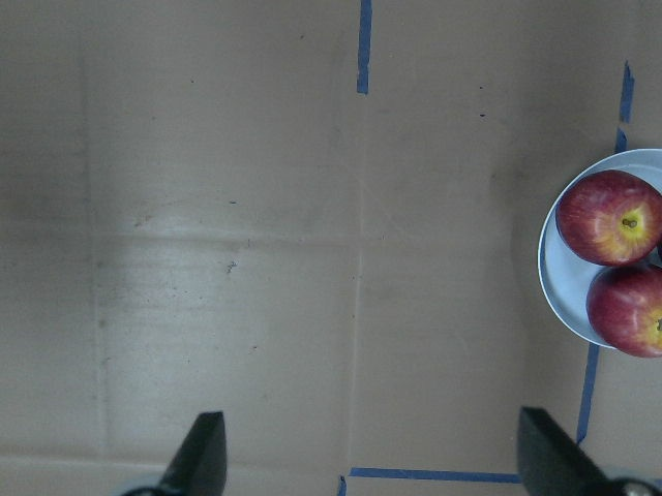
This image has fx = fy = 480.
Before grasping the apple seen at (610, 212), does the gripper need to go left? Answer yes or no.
No.
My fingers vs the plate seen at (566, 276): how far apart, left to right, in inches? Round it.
Best guess: 8 inches to the right.
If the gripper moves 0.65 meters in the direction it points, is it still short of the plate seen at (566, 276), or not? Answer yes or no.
No.
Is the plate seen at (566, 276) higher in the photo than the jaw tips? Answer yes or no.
Yes.
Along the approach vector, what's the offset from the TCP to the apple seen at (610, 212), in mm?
It's 220 millimeters.
